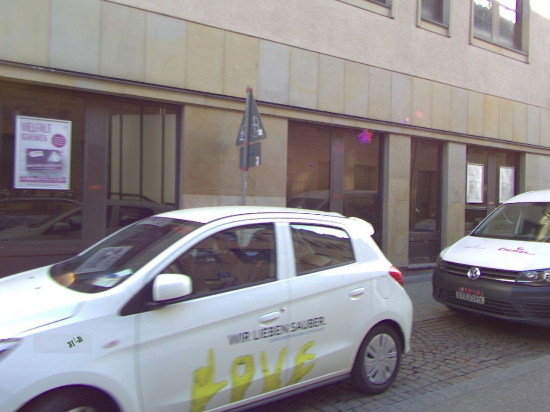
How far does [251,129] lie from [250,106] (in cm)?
32

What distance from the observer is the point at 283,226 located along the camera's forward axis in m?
3.09

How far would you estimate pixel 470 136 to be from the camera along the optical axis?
31.8ft

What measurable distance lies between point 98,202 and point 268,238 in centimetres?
323

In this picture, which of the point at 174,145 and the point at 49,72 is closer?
the point at 49,72

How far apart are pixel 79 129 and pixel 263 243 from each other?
11.2 feet

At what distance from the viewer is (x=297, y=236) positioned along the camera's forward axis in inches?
182

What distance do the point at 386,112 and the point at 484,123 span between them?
3165mm

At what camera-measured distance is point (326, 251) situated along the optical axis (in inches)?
146

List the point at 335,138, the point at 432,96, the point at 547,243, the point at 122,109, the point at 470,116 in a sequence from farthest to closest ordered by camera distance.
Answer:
1. the point at 470,116
2. the point at 432,96
3. the point at 335,138
4. the point at 122,109
5. the point at 547,243

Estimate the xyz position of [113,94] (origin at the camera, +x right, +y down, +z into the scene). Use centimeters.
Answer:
(-221, -147, 549)

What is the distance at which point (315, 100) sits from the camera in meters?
7.26

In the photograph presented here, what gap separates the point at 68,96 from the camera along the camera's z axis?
5.29 meters

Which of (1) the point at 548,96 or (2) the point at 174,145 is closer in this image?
(2) the point at 174,145

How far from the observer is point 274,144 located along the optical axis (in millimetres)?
6851

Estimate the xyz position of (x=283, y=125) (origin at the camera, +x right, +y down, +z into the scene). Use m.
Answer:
(0.13, -1.28, 6.91)

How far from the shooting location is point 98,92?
211 inches

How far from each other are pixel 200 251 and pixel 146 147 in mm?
2384

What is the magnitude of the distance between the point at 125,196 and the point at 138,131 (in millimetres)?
903

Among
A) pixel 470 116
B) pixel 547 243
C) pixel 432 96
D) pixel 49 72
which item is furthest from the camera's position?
pixel 470 116

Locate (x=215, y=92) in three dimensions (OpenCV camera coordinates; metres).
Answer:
(-0.91, -1.66, 6.23)

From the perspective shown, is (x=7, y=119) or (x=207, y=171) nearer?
(x=7, y=119)

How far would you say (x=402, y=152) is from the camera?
8527 mm
